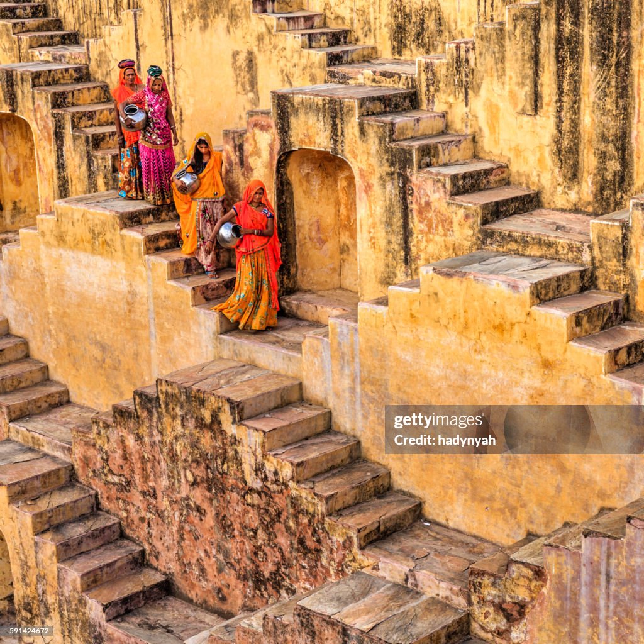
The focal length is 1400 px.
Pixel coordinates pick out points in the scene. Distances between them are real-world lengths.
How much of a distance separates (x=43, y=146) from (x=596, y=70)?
22.8 ft

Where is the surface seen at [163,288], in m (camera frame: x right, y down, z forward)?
(-1.52, -0.32, 13.51)

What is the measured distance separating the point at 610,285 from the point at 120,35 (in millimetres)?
7231

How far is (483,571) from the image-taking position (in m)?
9.88

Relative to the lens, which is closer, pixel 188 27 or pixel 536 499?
pixel 536 499

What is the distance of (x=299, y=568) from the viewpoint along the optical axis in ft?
38.2

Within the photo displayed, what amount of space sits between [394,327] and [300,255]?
8.12 ft

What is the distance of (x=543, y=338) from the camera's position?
10.3 metres

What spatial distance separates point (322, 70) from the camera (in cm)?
1349

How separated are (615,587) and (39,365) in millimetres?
8230

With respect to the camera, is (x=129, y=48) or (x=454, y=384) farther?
(x=129, y=48)

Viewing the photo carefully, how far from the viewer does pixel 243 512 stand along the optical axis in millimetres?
12062

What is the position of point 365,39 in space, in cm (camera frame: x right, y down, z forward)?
(43, -279, 1388)

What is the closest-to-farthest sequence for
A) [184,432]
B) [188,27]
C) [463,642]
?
[463,642] < [184,432] < [188,27]

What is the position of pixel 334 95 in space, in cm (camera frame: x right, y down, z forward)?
(11, -201, 1241)

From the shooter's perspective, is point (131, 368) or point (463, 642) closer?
point (463, 642)

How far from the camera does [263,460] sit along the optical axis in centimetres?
1170

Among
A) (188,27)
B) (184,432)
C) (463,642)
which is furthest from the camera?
(188,27)

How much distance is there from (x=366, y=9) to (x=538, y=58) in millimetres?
2679

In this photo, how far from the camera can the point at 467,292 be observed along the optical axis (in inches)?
423

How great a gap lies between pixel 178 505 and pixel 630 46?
5.64 metres

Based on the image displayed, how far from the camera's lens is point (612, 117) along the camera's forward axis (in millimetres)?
11281

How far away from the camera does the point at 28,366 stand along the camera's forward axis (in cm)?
1540
